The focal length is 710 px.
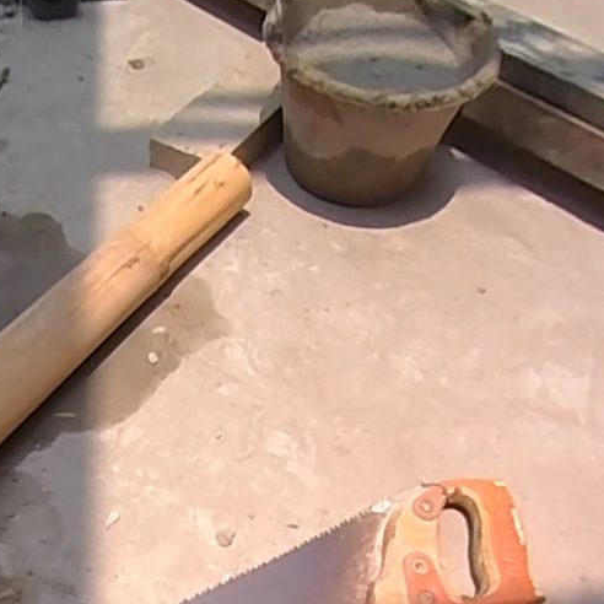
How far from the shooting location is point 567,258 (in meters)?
0.86

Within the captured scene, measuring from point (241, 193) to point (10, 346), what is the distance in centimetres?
31.4

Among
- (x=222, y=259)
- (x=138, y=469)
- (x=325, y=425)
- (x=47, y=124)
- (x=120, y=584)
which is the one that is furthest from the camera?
(x=47, y=124)

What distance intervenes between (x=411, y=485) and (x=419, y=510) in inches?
1.75

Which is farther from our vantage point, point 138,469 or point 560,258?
point 560,258

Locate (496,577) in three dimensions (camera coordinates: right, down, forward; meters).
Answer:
(0.149, 0.213, 0.543)

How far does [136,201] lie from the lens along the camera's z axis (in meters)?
0.82

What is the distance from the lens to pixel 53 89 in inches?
37.52

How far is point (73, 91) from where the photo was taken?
960 mm

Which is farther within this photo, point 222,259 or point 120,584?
point 222,259

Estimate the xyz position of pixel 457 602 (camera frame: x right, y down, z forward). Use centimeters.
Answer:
(11.7, 22.7, 52.7)

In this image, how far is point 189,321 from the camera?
713mm

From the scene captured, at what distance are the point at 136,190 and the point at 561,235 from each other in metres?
0.49

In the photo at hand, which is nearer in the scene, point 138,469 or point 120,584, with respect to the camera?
point 120,584

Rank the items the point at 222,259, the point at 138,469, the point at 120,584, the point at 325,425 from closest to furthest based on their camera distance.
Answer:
the point at 120,584 < the point at 138,469 < the point at 325,425 < the point at 222,259

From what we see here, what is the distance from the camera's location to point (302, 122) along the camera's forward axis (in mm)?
812

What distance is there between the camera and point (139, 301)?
26.14 inches

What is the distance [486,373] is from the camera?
2.382 feet

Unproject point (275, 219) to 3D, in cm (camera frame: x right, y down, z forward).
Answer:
(-3.4, -8.9, 84.3)

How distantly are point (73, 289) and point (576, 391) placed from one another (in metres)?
0.49

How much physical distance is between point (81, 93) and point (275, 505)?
0.64 meters

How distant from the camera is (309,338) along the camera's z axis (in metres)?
0.72

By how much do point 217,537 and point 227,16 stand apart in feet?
2.69
